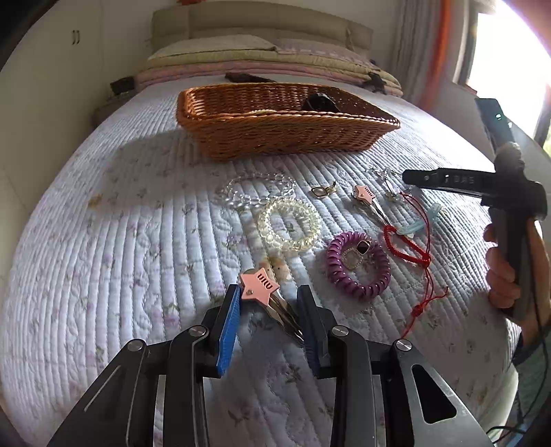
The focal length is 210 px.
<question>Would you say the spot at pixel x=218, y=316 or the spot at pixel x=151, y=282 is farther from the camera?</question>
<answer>The spot at pixel x=151, y=282 is deeper.</answer>
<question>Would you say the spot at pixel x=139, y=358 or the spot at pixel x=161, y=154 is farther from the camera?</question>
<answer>The spot at pixel x=161, y=154 is deeper.</answer>
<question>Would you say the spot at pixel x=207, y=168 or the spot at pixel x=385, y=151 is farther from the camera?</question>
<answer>The spot at pixel x=385, y=151 is deeper.</answer>
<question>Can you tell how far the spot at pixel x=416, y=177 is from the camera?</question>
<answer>That's 19.6 cm.</answer>
